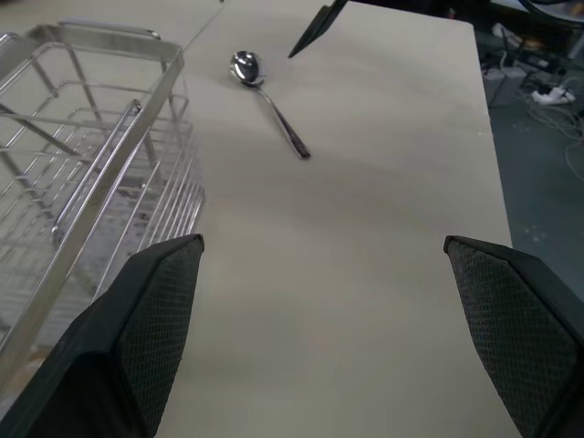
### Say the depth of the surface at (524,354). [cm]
The depth is 7 centimeters.

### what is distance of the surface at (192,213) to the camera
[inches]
Approximately 11 inches.

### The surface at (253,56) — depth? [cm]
41 centimeters from the camera.

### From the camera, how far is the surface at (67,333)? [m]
0.06 meters or so.

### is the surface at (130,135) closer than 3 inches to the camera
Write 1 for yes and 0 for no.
0

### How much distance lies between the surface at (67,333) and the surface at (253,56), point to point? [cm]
40 centimeters

